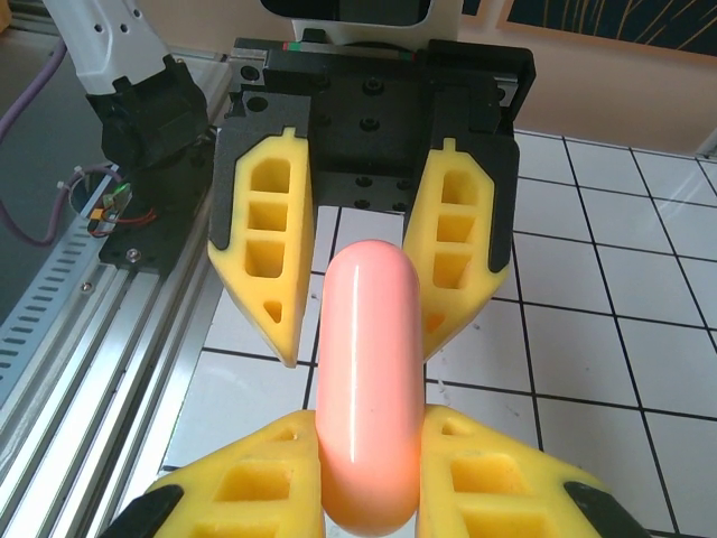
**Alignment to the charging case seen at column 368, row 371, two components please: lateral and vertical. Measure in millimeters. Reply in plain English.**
Go 0 millimeters left and 21 millimeters up.

